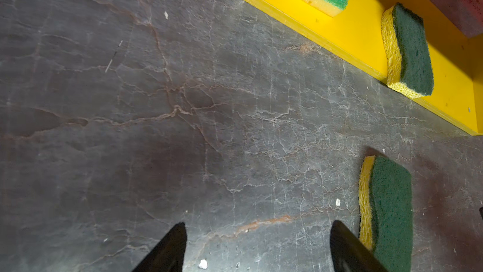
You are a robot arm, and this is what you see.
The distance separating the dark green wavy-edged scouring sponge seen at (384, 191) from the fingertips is 18 cm.
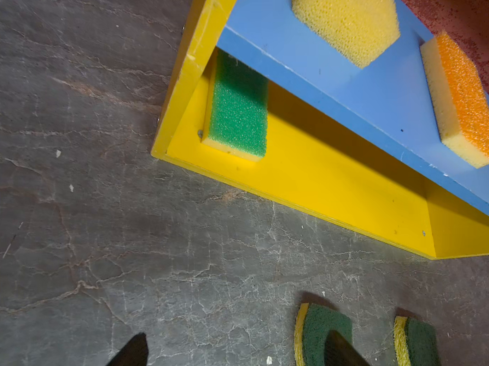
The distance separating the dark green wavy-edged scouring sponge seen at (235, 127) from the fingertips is 20 cm.
